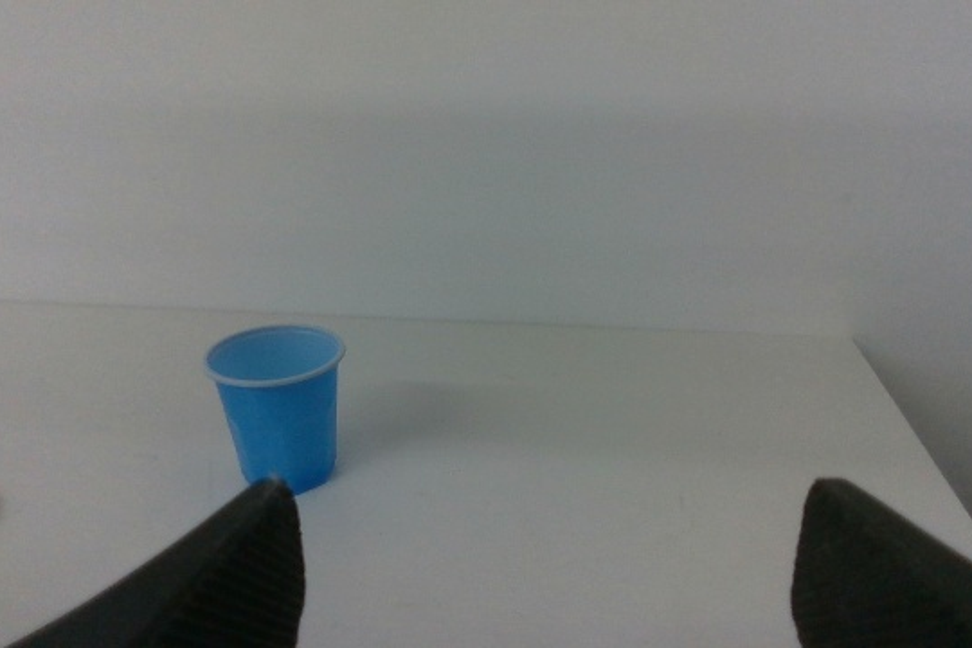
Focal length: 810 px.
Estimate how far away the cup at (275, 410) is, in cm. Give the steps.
Real size ≈ 5.9 cm
Edge pixels: (224, 410), (337, 410)
Size in the image = 337 − 224 = 113 px
Distance = focal length × real size ÷ size in the image = 810 × 5.9 ÷ 113 = 42.3 cm
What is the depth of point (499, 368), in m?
0.60
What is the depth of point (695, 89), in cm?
57.8
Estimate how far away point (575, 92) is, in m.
0.58
